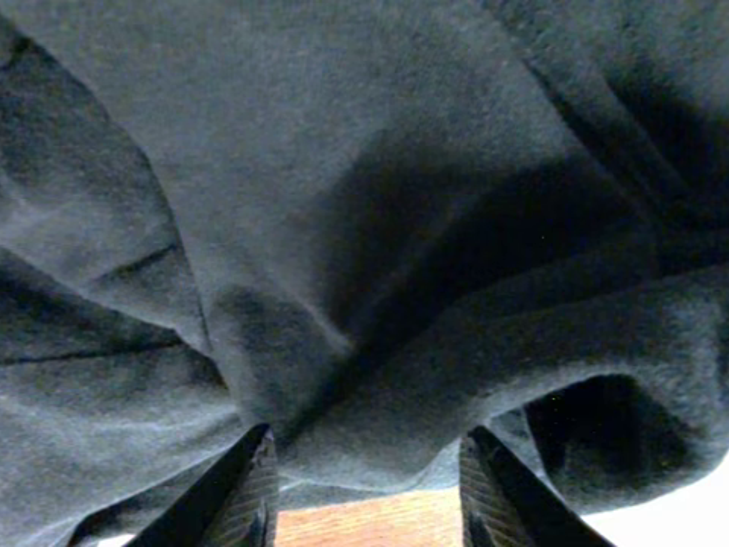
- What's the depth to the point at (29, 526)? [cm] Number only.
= 12.4
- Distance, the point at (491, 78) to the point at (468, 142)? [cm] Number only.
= 1.2
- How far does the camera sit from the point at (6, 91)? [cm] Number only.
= 9.0
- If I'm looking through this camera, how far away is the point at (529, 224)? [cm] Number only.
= 10.6
